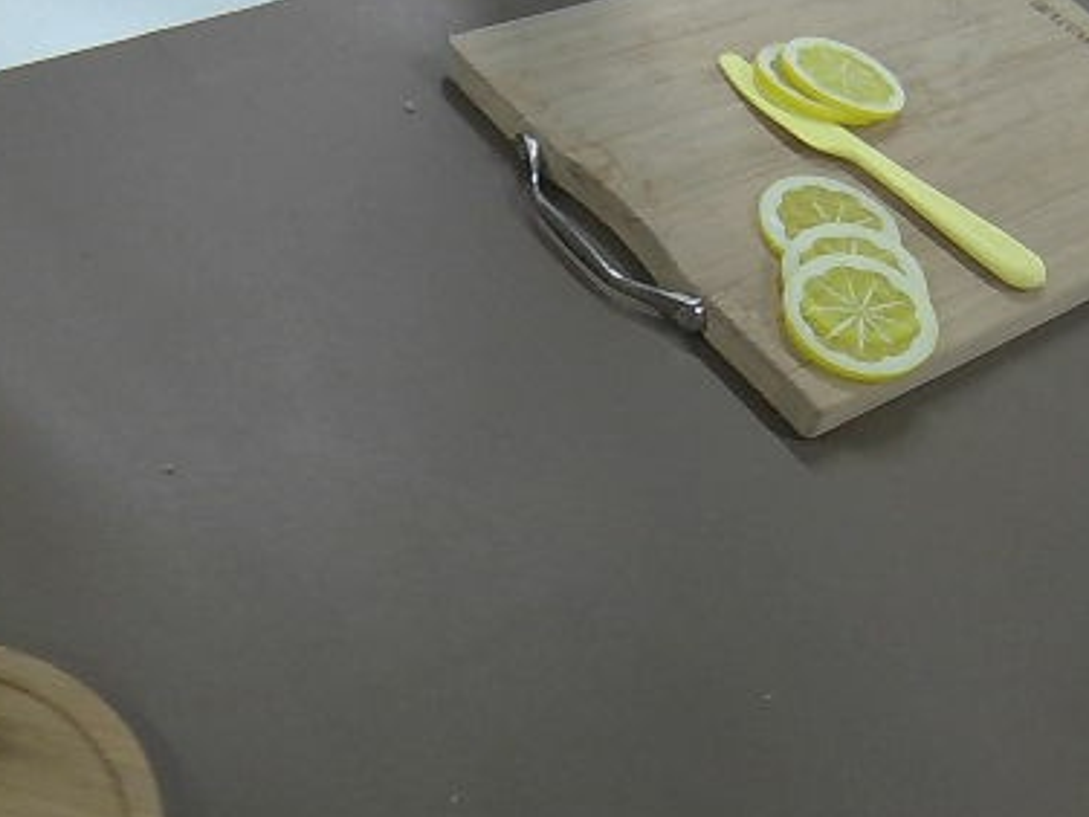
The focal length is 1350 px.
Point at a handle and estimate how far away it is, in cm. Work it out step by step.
Location: (977, 236)
Opposite edges: (847, 138), (1042, 284)
Size in the image = √((1042 − 847)² + (284 − 138)²) = 244 px
Physical size ≈ 10.1 cm
Depth = focal length × physical size / size in the image = 1350 × 10.1 / 244 = 55.9 cm
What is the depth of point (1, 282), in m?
0.458
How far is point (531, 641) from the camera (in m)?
0.407
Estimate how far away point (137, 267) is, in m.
0.474
